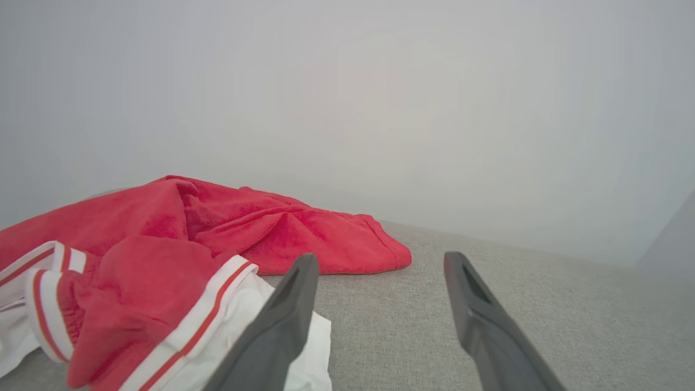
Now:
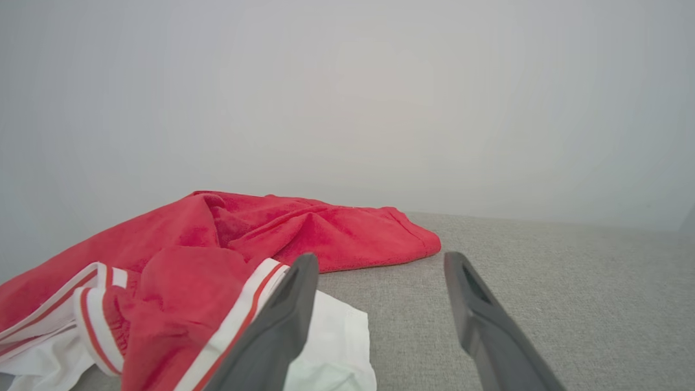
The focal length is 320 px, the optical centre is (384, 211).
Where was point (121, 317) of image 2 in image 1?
[75, 304]
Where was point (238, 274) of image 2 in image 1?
[203, 270]
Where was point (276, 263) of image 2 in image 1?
[244, 261]
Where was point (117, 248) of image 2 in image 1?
[77, 227]
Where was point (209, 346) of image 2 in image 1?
[165, 343]
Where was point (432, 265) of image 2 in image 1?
[401, 278]
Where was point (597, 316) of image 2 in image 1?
[549, 344]
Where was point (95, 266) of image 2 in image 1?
[52, 244]
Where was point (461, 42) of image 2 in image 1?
[454, 63]
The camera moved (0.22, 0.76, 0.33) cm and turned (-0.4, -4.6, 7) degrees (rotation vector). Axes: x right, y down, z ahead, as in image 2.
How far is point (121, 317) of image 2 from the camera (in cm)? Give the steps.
Match in image 1: (75, 304)
Lens distortion: too large to triangulate
Depth: about 15.7 cm
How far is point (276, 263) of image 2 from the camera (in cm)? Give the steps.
Match in image 1: (244, 261)
Lens distortion: small
Without the rotation = (244, 261) rotated by (0.4, 4.6, -7) degrees = (280, 272)
Parallax in y = 272 - 263 = 9 px, too small to triangulate
Depth: about 25.3 cm
